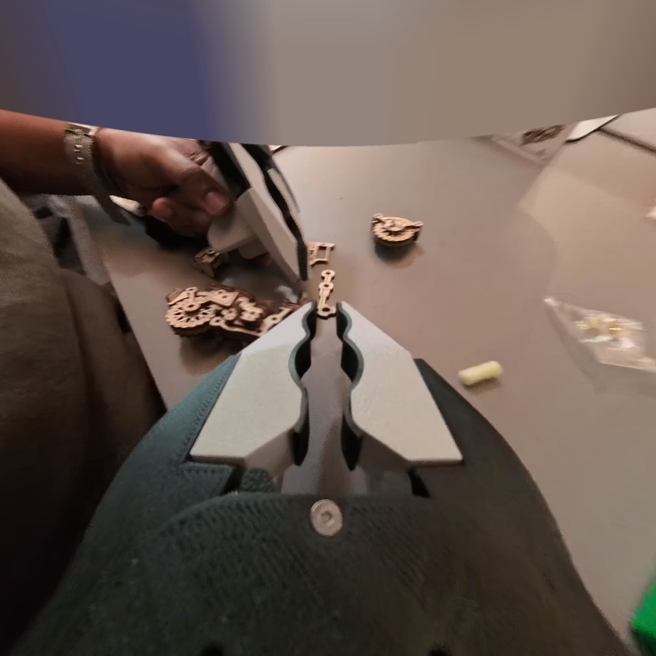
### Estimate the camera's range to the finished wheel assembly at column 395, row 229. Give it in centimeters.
~23.7 cm.

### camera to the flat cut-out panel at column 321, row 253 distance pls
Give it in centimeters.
~25.1 cm.

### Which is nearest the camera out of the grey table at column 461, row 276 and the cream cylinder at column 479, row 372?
The cream cylinder.

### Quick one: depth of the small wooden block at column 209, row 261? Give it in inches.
~8.9 in.

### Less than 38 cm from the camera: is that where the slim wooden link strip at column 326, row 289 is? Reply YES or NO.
YES.

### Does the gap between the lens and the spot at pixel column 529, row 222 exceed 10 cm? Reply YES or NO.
YES.

